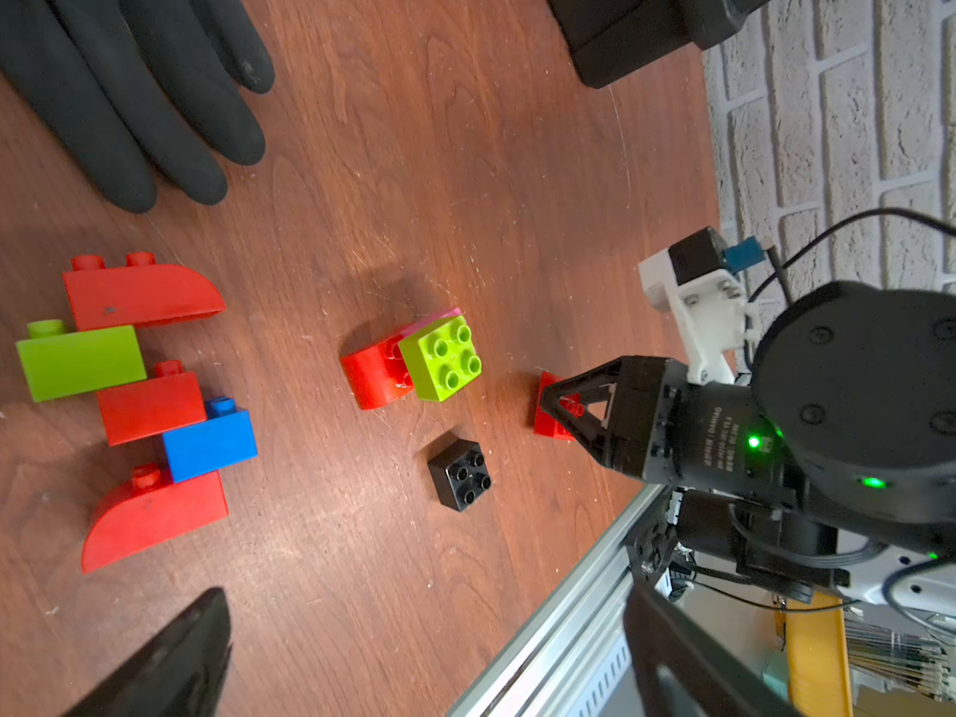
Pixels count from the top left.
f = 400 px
1. Can you see if the red brick at pixel (x=549, y=428) is left of the fingertips?
No
2. How far should the end effector advance along its axis to be level with the red brick at pixel (x=549, y=428), in meters?
0.207
3. Is 0.12 meters more than the distance from the fingertips to the black brick at pixel (x=461, y=472)?
No
